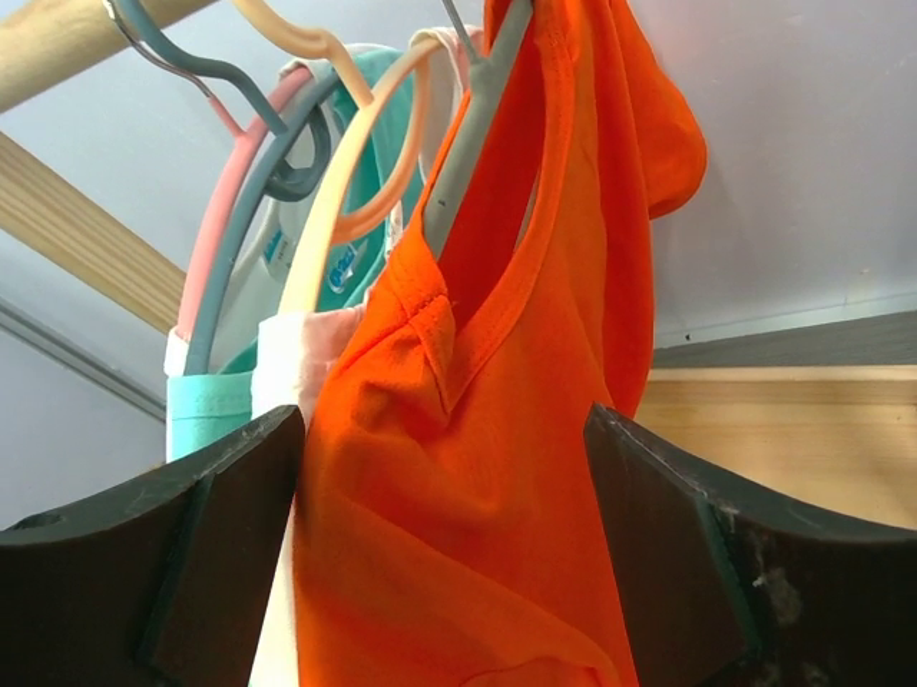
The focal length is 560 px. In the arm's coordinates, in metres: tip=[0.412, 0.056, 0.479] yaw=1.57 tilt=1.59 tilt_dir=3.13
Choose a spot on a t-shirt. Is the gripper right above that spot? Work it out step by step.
T-shirt: at (453, 566)
Spot straight below the gripper: (527, 518)
Gap right in the picture ≈ -0.015 m
Gap up in the picture ≈ -0.025 m
Picture right, in the arm's axes = (cos(yaw), sin(yaw)) = (cos(1.57), sin(1.57)) = (0.001, 1.000)
Picture up, in the arm's axes = (-sin(yaw), cos(yaw)) = (-1.000, 0.001)
Move = gap right × picture right + gap up × picture up = -0.015 × (0.001, 1.000) + (-0.025) × (-1.000, 0.001) = (0.025, -0.015) m
Goal = tip + move = (0.412, 0.056) + (0.025, -0.015) = (0.437, 0.041) m
Length of the move = √(0.025² + (-0.015)²) = 0.029 m
Lined up (within 0.02 m)? 0.029 ≥ 0.02, so no
